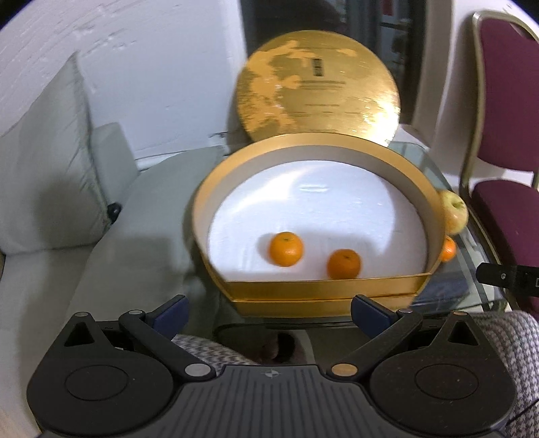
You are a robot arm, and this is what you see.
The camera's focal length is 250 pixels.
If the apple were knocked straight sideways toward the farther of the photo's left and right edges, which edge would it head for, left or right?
left

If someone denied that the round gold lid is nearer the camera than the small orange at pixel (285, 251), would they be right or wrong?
right

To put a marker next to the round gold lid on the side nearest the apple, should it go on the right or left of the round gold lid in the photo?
right

